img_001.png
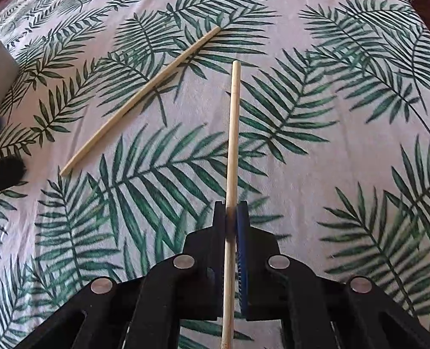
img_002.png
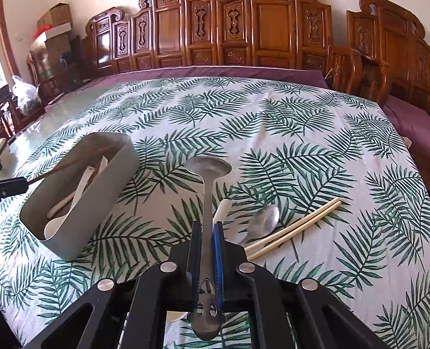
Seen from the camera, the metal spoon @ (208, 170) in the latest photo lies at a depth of 177 mm.
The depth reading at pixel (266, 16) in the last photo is 892 mm.
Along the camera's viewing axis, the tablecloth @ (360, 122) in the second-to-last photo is 165 mm out.
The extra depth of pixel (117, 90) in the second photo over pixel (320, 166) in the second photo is 380 mm.
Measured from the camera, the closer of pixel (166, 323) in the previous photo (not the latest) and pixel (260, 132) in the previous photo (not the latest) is pixel (166, 323) in the previous photo (not the latest).
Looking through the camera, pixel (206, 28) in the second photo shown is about 1052 mm away.
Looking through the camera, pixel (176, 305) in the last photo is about 64 mm away.
